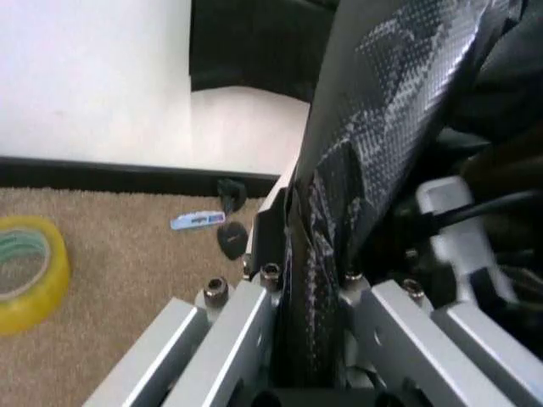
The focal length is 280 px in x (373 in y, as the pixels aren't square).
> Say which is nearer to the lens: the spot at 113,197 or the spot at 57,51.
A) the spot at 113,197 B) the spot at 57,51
B)
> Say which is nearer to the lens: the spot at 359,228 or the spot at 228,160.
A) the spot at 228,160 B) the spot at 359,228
B)
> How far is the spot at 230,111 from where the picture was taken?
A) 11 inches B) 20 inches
B)
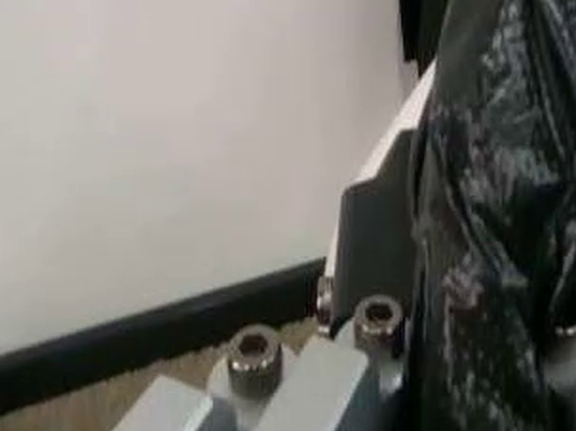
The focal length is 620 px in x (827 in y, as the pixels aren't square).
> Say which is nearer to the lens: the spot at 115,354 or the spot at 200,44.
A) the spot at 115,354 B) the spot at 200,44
B)
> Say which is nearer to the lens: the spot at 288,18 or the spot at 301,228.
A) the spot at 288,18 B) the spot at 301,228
A)
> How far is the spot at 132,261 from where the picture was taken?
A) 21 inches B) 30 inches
A)
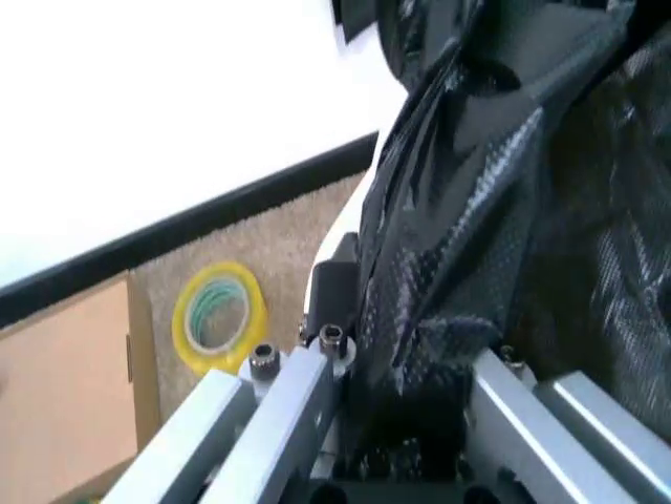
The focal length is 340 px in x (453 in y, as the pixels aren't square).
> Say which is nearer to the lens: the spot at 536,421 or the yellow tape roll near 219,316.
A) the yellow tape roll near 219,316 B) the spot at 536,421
B)
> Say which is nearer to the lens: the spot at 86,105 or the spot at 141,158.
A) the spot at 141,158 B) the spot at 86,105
B)
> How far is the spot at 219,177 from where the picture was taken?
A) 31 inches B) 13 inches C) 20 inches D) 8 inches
C)
